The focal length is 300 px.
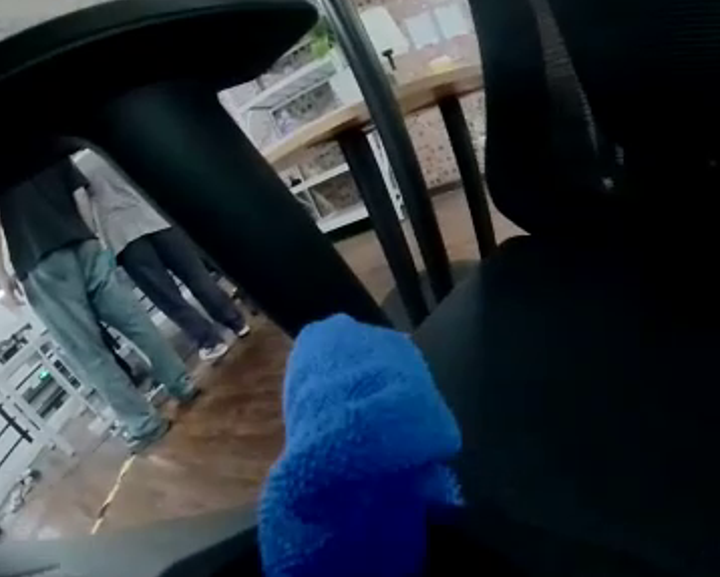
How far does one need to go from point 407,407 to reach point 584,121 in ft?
0.842

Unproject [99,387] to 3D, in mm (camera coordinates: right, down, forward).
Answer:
(-1142, 383, 1031)

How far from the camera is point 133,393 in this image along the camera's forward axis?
1155 mm

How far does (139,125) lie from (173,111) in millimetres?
16

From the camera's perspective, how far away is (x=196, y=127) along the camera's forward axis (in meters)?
0.128

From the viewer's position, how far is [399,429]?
0.067 meters

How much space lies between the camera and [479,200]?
37.53 inches

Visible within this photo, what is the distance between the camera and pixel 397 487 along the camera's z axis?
61 mm

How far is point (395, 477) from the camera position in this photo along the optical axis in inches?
2.43

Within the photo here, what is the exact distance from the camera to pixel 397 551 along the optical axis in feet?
0.184

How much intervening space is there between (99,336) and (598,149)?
1.581m

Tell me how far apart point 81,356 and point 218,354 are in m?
0.781

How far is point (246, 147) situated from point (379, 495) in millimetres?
161

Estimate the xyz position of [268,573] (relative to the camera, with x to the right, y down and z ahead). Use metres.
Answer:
(-0.023, 0.068, 0.052)

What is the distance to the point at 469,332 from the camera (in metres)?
0.162

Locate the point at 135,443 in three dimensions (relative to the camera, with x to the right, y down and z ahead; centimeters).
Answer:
(-111.2, 71.7, 115.6)

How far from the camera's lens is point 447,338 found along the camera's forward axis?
0.164m

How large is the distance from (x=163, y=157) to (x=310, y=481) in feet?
0.479
